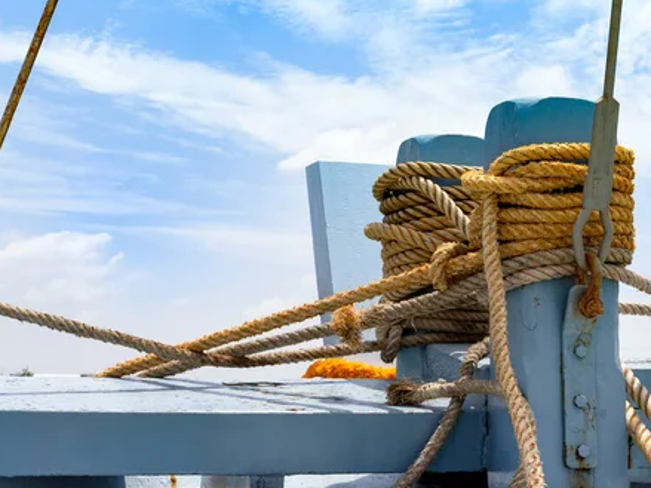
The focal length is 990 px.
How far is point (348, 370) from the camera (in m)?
3.77
